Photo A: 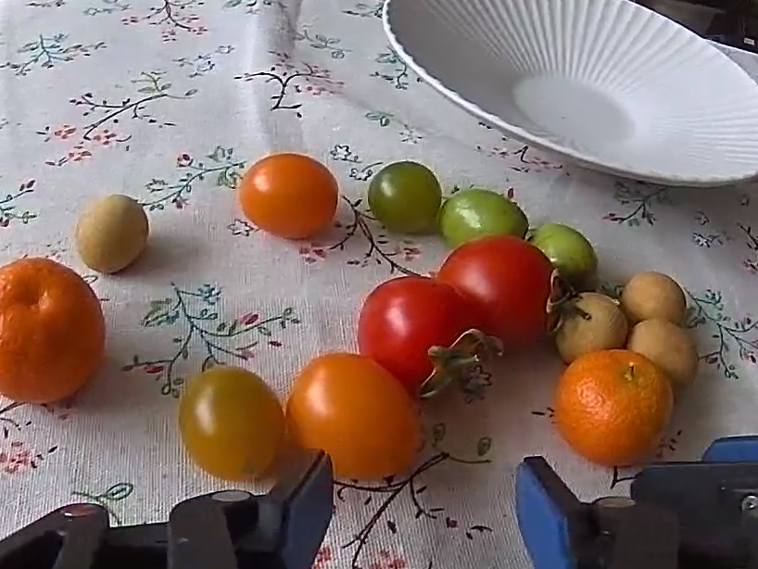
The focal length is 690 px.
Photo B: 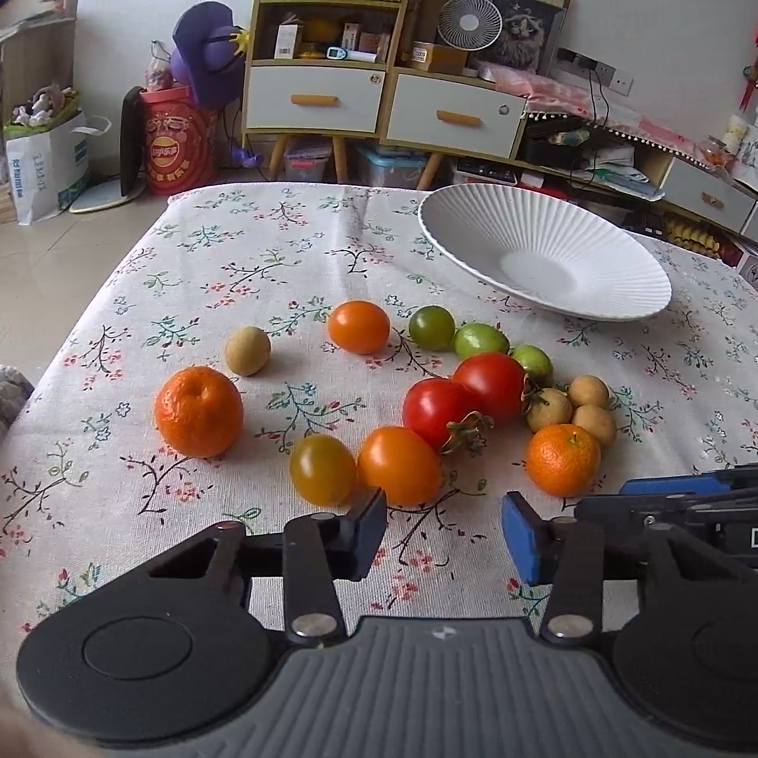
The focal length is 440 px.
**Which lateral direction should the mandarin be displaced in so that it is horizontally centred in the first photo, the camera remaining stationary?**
right

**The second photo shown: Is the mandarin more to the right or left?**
left

